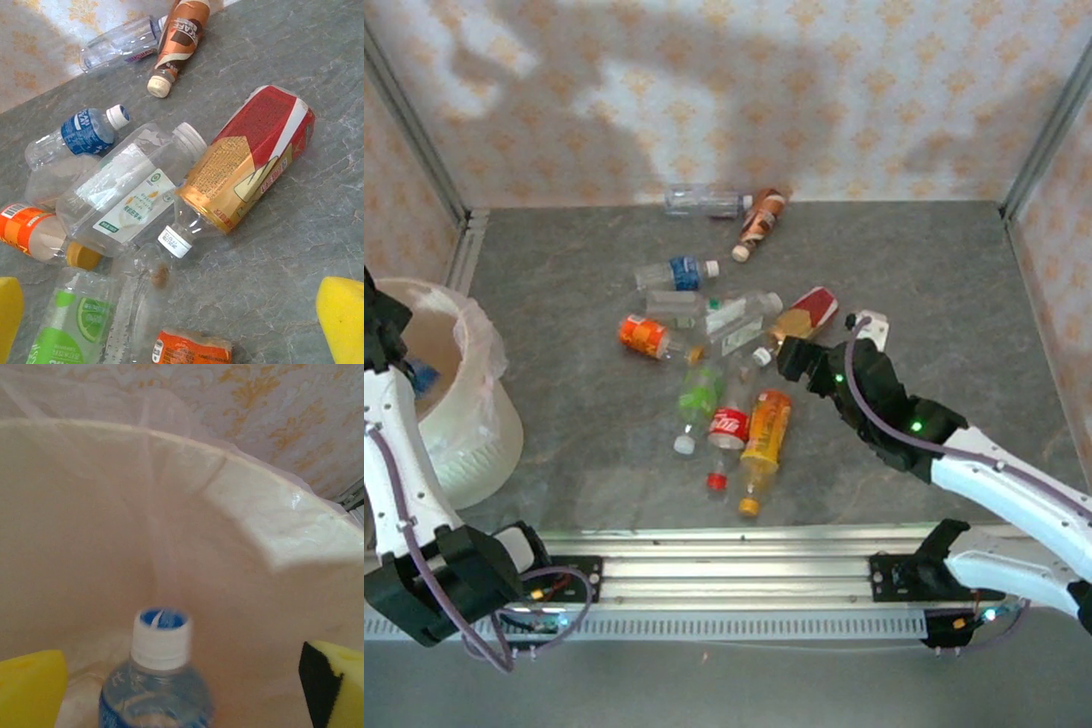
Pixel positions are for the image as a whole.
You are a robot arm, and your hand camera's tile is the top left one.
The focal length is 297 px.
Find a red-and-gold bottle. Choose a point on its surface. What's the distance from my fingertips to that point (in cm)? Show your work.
Where the fingertips would meet: pixel (169, 290), depth: about 9.3 cm
Red-and-gold bottle: pixel (248, 171), depth: about 25.8 cm
Forward = object depth - fingertip depth = 25.8 - 9.3 = 16.5 cm
Right of the fingertips: about 7.0 cm
Down from the fingertips: about -4.3 cm
Total distance = sqrt(forward^2 + right^2 + down^2) = sqrt(16.5^2 + 7.0^2 + (-4.3)^2) = 18.4 cm
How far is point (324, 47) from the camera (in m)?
0.357
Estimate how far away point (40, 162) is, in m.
0.426
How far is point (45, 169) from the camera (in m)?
0.403
